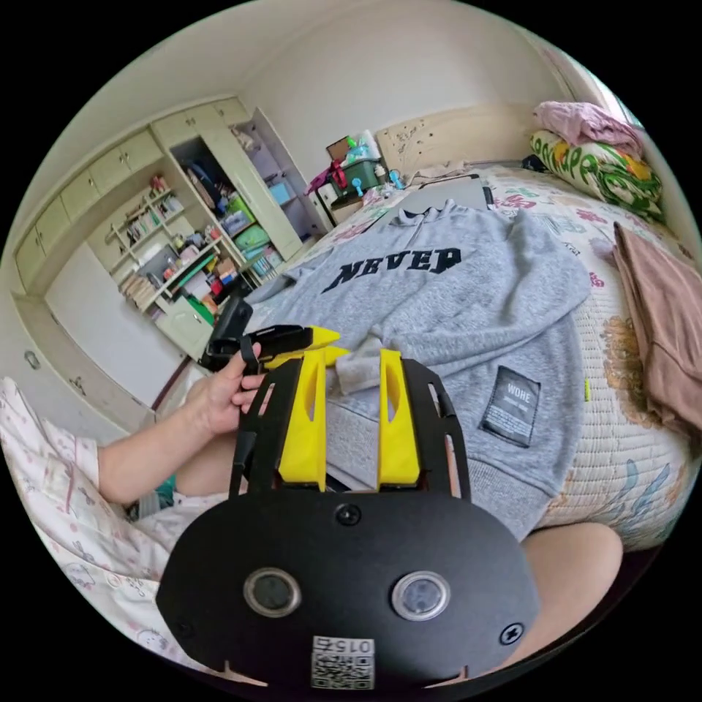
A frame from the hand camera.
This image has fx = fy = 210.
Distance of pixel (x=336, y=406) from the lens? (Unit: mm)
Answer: 270 millimetres
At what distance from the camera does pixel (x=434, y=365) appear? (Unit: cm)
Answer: 24.9 centimetres
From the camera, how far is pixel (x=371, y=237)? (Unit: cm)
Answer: 67.6 centimetres
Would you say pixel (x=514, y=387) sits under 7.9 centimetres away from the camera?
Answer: No
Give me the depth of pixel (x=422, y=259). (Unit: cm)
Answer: 42.5 centimetres
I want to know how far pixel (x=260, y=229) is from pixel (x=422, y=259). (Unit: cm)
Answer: 301.6 centimetres
